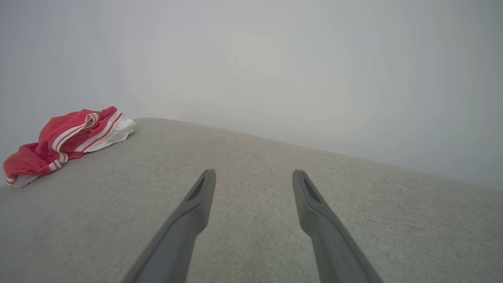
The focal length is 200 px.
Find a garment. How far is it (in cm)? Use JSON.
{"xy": [67, 141], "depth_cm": 35.7}
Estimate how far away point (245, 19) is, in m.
0.418
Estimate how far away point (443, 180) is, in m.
0.256
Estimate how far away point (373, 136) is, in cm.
41.8
